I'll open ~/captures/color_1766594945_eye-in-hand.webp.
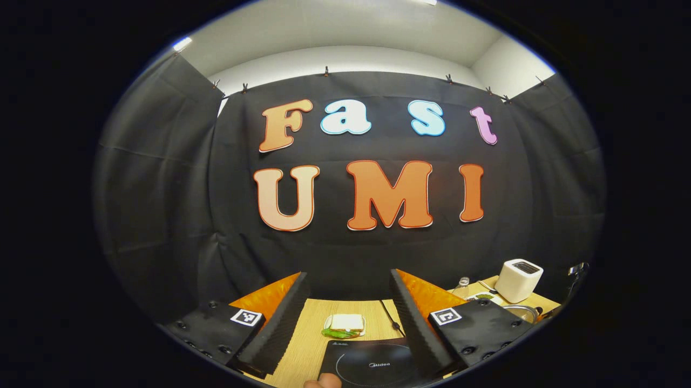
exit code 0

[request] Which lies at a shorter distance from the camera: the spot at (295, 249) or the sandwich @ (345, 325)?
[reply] The sandwich @ (345, 325).
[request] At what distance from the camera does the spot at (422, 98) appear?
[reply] 74.6 cm.
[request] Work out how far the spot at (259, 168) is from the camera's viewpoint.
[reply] 78.9 cm.
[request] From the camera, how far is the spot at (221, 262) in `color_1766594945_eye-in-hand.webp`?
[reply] 67.8 cm.
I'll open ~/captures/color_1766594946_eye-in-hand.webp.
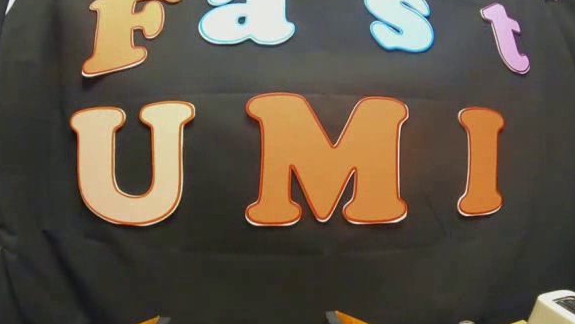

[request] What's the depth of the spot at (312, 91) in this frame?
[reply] 72.7 cm.
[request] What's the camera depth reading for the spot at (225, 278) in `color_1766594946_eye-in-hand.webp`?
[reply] 67.4 cm.
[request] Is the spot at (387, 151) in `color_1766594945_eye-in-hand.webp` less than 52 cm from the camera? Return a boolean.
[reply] False
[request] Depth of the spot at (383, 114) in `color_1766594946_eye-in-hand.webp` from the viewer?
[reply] 72.3 cm.
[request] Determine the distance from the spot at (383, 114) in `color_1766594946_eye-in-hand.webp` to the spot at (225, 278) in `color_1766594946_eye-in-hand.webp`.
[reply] 56.4 cm.
